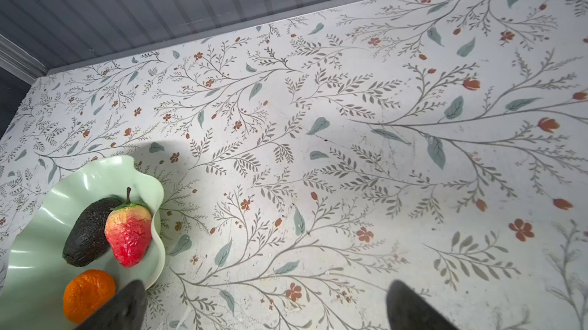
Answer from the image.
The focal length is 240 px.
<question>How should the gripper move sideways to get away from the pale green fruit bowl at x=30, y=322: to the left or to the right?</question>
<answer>Right</answer>
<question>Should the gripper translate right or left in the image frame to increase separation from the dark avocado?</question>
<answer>Right</answer>
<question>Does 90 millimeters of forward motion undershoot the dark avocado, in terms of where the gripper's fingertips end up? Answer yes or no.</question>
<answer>Yes</answer>
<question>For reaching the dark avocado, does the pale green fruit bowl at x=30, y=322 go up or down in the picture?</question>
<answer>Up</answer>
